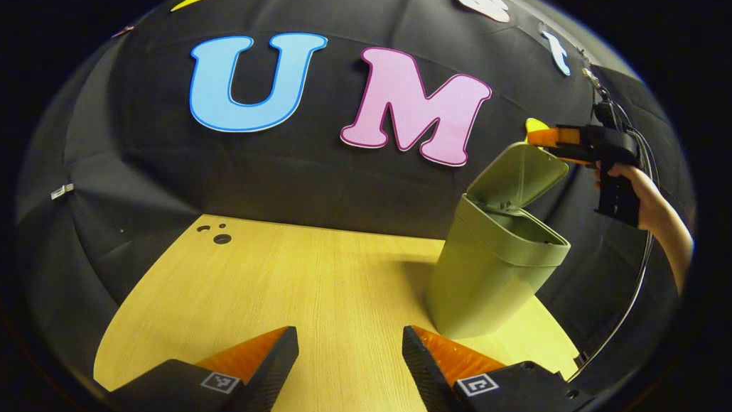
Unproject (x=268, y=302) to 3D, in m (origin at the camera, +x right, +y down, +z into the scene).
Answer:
(-0.199, 0.220, 0.396)

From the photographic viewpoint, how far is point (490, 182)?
39.1cm

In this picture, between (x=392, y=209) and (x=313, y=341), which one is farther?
(x=392, y=209)

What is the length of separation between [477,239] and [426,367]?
12.76 inches

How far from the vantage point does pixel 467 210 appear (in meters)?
0.412

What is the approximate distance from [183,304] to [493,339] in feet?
2.306

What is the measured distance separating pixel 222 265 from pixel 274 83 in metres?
0.508

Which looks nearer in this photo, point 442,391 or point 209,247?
point 442,391

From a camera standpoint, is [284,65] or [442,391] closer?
[442,391]

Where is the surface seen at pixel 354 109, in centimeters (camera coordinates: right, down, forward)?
(-2.3, -26.5, 50.2)

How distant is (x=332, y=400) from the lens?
22.0 centimetres

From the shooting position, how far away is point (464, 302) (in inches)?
14.47

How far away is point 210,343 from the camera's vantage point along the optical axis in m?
0.255

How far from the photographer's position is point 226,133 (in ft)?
1.549

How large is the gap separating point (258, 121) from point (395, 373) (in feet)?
2.181

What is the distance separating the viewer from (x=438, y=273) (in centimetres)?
48.7

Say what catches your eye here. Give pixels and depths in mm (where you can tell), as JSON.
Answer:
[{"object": "wooden table", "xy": [292, 295], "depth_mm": 435}, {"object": "cable", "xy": [638, 289]}, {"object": "pale green garbage bin", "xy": [490, 273], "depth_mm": 321}]

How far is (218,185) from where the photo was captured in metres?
0.562
